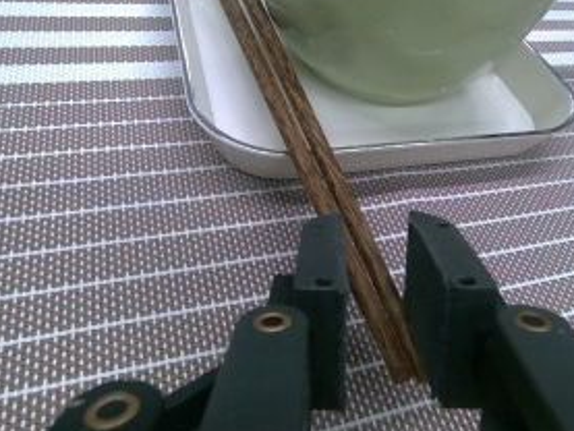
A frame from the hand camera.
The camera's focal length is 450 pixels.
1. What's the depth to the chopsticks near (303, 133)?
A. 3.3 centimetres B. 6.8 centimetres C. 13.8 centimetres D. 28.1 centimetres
C
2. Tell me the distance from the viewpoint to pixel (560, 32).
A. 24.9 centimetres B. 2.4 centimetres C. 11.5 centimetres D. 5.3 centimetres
A
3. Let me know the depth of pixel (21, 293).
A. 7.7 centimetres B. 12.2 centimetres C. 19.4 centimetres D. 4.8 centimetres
B
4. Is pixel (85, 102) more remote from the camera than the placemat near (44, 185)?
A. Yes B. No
A
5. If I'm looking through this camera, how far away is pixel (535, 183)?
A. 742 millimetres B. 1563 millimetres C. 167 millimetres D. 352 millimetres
C
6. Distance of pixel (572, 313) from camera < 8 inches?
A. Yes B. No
A
